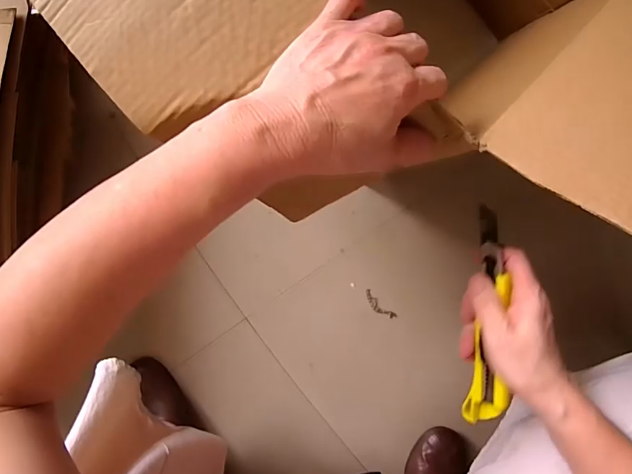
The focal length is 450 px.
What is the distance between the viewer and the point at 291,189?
34.0 centimetres

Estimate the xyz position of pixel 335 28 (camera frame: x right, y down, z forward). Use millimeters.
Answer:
(9, -115, 227)

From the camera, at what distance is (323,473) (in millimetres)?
577

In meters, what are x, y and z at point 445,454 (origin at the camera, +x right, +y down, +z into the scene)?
(0.182, 0.310, 0.561)

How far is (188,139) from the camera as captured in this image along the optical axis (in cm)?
21.0

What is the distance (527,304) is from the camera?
11.39 inches

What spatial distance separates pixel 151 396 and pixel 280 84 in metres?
0.454

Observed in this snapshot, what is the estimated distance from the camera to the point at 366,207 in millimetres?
575

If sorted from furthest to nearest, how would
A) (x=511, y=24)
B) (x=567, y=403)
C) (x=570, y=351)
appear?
(x=570, y=351)
(x=511, y=24)
(x=567, y=403)

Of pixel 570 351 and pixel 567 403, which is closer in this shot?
pixel 567 403

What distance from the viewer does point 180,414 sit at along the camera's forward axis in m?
0.540

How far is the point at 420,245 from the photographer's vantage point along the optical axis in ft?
1.902

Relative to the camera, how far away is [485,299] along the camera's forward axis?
12.11 inches

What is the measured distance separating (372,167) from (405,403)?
452 mm

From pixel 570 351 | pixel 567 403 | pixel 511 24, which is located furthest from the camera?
pixel 570 351

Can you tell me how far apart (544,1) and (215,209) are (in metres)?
0.476

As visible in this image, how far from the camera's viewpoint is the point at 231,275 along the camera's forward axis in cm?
56.5

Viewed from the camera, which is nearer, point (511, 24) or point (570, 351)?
point (511, 24)

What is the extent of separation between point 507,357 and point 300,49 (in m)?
0.243

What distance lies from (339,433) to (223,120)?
50.6 cm

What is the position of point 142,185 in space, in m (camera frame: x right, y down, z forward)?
(-0.082, -0.025, 0.200)

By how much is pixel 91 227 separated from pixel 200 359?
0.414 m
